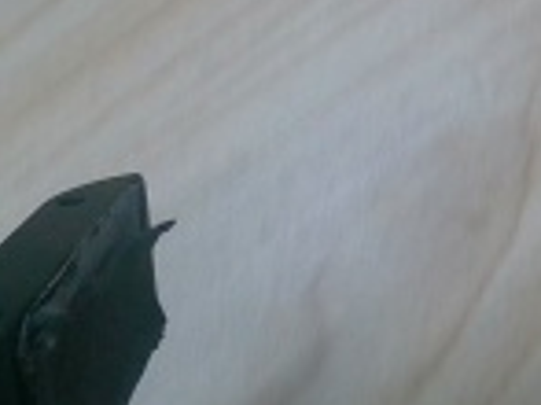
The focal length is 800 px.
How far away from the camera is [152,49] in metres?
0.162

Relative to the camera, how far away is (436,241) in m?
0.138

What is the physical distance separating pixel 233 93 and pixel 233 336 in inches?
1.91

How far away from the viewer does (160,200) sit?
0.146 m

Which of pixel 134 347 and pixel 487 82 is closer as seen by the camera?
pixel 134 347

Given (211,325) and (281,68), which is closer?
(211,325)

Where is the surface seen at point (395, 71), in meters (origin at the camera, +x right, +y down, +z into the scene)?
(0.025, -0.025, 0.155)

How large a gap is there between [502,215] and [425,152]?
19mm

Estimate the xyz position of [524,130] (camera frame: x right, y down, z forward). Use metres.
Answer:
(0.048, -0.014, 0.147)

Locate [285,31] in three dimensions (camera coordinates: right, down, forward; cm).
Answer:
(0.3, -3.4, 16.2)

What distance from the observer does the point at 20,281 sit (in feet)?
0.260

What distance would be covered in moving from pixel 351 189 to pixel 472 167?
2.3 cm

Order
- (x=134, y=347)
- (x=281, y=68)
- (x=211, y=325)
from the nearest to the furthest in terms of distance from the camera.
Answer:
(x=134, y=347) → (x=211, y=325) → (x=281, y=68)

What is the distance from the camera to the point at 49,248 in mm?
85

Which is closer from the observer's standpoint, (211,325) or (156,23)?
(211,325)

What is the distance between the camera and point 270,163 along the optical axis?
148 millimetres

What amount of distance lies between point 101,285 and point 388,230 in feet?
0.212

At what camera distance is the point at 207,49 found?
161 mm

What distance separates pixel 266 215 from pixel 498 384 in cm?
4.9

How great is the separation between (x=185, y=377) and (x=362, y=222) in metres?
0.040

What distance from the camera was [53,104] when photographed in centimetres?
15.7

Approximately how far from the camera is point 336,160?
147mm

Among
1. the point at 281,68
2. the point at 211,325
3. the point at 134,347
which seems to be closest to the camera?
the point at 134,347
